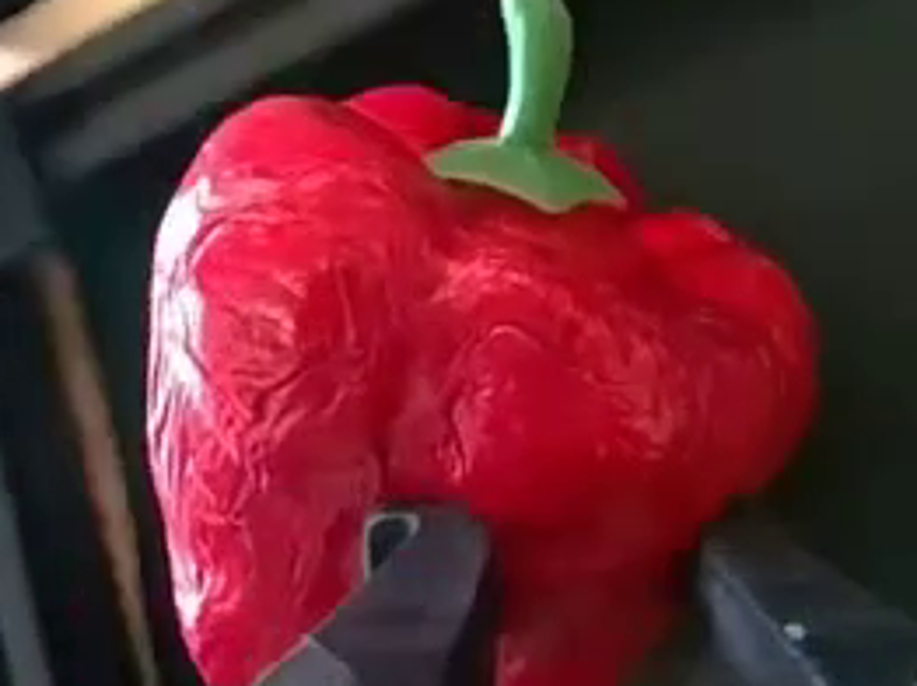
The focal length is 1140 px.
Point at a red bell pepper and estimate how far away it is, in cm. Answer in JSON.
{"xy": [470, 393], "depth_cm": 10.4}
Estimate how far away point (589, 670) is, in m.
0.111
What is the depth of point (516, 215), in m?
0.113
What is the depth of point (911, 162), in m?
0.141
